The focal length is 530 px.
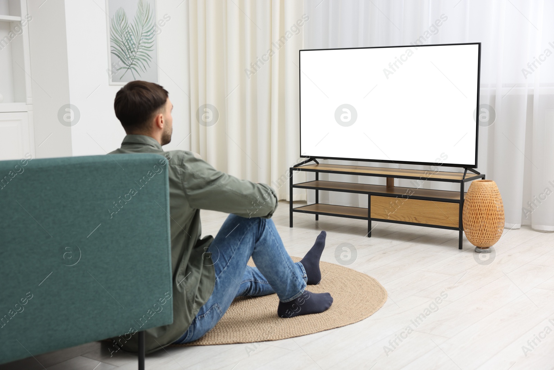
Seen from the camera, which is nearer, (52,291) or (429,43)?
(52,291)

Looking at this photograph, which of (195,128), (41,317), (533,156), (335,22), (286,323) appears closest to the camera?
(41,317)

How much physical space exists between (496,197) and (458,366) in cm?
158

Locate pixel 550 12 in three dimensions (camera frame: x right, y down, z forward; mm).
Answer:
(1745, -1097, 3395)

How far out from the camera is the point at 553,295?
2332 millimetres

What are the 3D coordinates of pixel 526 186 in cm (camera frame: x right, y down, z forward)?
(171, 1, 365)

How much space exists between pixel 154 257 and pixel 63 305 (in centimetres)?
25

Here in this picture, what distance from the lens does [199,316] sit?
1.77 metres

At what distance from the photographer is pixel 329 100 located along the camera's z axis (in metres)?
3.66

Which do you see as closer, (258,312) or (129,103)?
(129,103)

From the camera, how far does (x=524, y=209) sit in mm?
3650

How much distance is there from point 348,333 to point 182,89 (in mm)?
3632

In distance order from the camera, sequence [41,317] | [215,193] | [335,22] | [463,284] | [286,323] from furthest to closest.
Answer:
1. [335,22]
2. [463,284]
3. [286,323]
4. [215,193]
5. [41,317]

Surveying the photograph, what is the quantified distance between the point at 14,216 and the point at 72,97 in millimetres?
3092

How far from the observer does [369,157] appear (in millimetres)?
3568

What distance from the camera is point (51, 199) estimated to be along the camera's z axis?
1239 mm

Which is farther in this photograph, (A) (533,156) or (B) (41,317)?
(A) (533,156)

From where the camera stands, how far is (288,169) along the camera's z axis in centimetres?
473

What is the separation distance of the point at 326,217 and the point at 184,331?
8.48 ft

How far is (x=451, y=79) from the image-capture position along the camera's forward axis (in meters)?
3.21

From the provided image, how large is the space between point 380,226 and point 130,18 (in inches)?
105

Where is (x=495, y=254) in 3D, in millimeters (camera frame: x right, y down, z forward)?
(1236, 391, 3010)

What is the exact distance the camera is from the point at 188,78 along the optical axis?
16.8 ft
